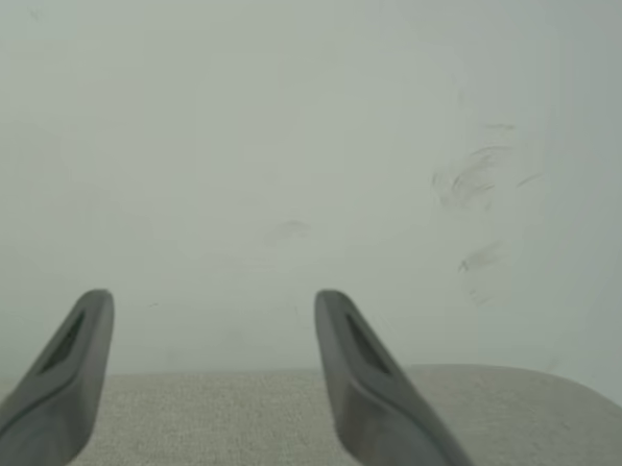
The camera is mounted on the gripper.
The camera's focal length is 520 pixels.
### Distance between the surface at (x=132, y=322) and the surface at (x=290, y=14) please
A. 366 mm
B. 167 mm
A

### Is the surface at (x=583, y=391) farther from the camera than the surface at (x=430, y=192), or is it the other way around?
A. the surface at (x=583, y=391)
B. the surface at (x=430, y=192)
B

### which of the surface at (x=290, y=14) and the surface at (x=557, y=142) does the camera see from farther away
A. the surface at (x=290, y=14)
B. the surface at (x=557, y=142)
B

